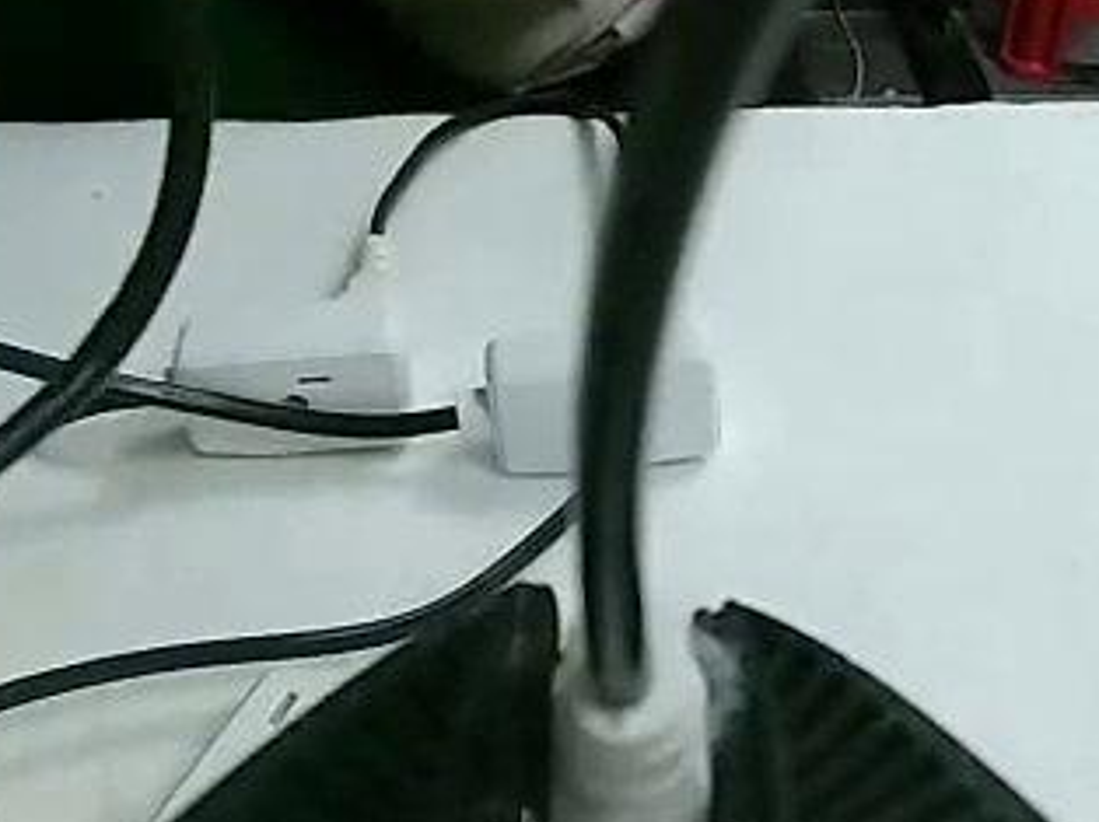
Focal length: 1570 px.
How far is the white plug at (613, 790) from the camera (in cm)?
11.7
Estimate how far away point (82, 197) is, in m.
0.435
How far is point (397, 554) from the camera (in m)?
0.332
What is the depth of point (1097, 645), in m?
0.314
